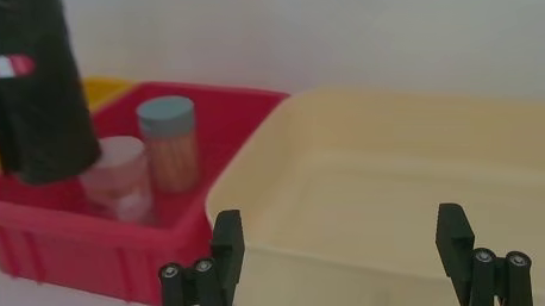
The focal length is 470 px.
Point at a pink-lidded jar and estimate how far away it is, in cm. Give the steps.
Position in the image: (119, 175)
Edges: (106, 208), (142, 142)
Apparent size = √((142 - 106)² + (208 - 142)²) = 75 px
True size ≈ 5.8 cm
Distance from the camera = focal length × true size / apparent size = 470 × 5.8 / 75 = 36.3 cm
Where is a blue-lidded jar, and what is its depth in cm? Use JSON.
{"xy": [165, 142], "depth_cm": 41.4}
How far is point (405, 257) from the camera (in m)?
0.368
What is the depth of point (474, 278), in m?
0.139
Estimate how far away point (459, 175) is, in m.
0.458
